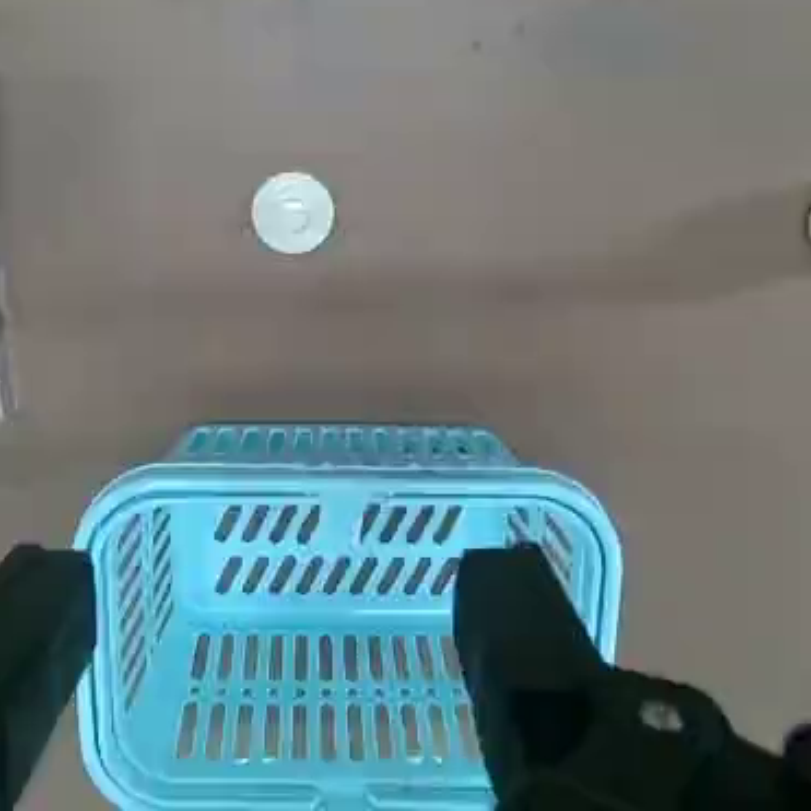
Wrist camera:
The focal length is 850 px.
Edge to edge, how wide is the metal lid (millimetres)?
~61 mm

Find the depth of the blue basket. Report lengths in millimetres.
~681 mm

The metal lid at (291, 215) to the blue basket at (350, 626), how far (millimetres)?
~335 mm

